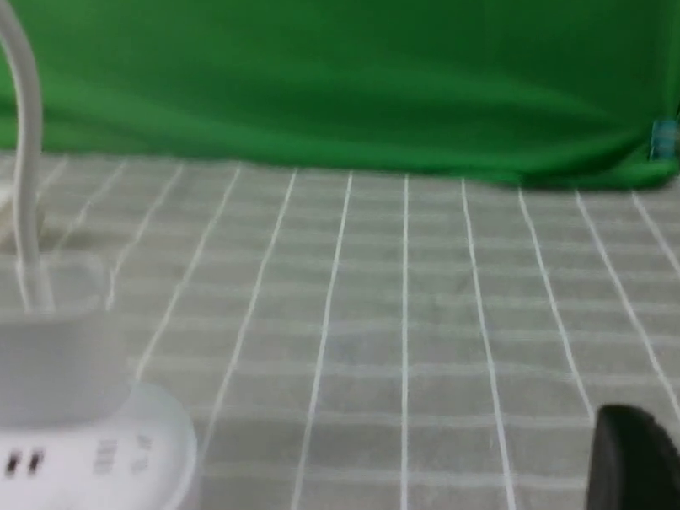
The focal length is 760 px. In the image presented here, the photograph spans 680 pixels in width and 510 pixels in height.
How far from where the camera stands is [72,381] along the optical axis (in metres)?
0.34

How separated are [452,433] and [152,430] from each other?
0.472 feet

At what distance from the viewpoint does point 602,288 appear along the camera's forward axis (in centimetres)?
50.1

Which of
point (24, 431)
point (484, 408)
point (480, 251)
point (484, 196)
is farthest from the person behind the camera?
point (484, 196)

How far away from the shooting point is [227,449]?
0.38m

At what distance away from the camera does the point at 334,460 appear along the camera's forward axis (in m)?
0.37

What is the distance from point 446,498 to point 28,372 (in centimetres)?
18.7

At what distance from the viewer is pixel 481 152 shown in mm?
658

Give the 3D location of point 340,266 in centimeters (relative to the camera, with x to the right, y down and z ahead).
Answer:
(0.1, 0.8, 52.7)

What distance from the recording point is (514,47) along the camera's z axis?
0.61 m

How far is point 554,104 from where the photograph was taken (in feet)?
2.07

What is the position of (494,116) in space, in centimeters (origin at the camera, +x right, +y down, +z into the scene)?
(13.1, -11.8, 64.3)

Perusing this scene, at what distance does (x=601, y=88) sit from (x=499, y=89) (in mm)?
85

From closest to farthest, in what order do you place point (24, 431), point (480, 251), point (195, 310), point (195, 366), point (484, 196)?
point (24, 431) < point (195, 366) < point (195, 310) < point (480, 251) < point (484, 196)

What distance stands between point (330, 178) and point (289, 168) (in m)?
0.04

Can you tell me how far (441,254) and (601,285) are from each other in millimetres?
113

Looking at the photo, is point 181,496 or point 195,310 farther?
point 195,310

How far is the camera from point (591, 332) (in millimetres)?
457

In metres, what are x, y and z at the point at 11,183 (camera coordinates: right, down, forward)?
(-0.261, -0.057, 0.645)

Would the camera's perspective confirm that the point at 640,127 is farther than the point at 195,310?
Yes

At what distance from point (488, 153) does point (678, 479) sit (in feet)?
1.93

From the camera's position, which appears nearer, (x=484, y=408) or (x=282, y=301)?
(x=484, y=408)

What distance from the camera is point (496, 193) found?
63.4 cm
